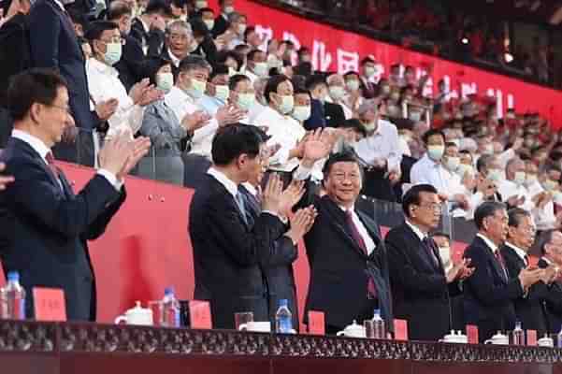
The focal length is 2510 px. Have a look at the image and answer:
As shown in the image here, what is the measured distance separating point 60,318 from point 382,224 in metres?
8.43

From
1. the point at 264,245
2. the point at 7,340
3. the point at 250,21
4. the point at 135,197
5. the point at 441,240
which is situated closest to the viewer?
the point at 7,340

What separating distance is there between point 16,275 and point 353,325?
2733 mm

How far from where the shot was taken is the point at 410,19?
104 ft

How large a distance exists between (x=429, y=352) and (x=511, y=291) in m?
3.00

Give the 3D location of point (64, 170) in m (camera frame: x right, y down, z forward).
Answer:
(-0.82, -0.06, 9.48)

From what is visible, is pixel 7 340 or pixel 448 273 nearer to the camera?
pixel 7 340

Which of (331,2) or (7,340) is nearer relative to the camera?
(7,340)

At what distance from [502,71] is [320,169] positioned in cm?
1884

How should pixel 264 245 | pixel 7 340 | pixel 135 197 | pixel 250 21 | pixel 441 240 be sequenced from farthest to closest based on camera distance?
pixel 250 21 > pixel 441 240 > pixel 135 197 > pixel 264 245 > pixel 7 340

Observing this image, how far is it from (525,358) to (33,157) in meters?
4.02

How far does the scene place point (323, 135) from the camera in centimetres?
1082

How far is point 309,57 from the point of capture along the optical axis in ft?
79.2

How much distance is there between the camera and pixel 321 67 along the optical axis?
26.6 meters

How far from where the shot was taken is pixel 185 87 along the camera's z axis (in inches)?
540

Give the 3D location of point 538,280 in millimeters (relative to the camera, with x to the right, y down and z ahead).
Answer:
(1256, 455, 12280)

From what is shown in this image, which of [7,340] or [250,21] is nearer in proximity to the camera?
[7,340]

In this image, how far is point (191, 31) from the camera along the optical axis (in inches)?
670

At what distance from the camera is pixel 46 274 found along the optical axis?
6938mm

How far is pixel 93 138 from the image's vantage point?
9.59 meters

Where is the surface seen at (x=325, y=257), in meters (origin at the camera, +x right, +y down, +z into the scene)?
(0.18, 0.28, 9.96)

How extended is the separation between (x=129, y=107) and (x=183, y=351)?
17.2ft

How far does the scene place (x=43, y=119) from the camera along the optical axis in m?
6.98
